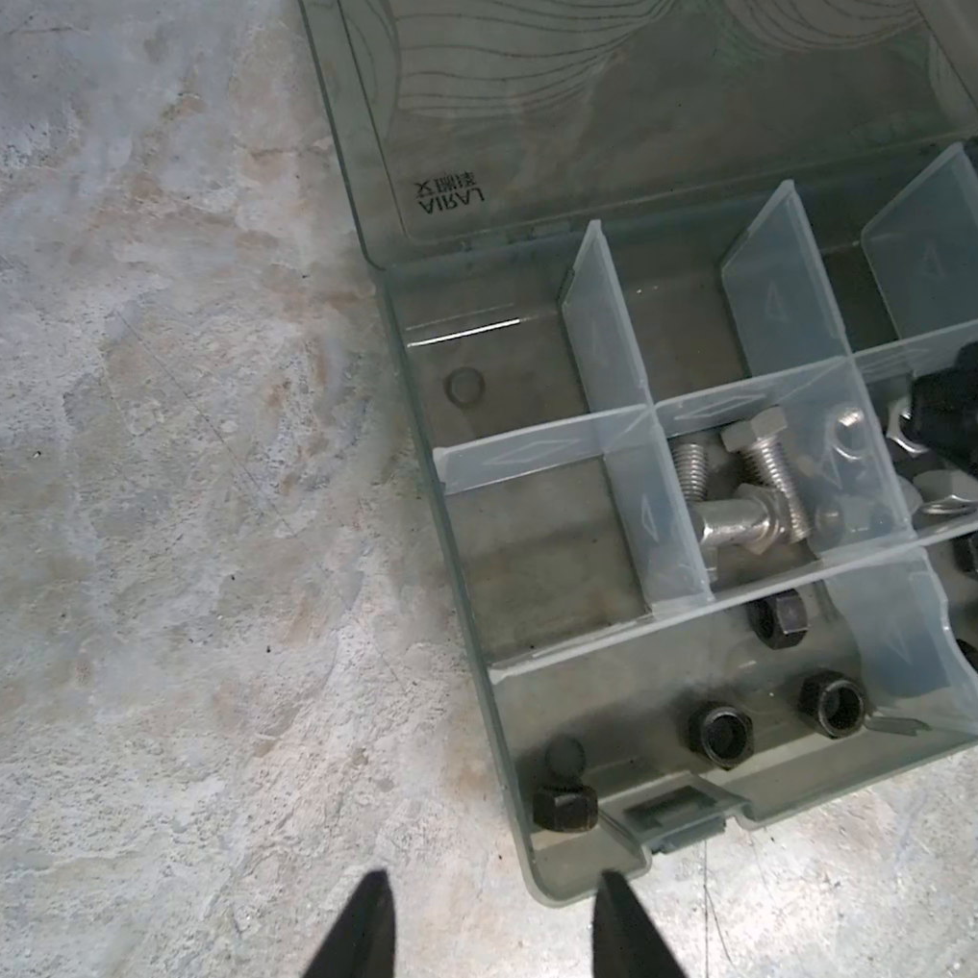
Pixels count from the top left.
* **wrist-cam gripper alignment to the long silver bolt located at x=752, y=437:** Right 10.4 centimeters, up 0.5 centimeters
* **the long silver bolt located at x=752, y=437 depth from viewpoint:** 25.3 centimeters
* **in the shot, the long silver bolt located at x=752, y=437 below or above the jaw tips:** Above
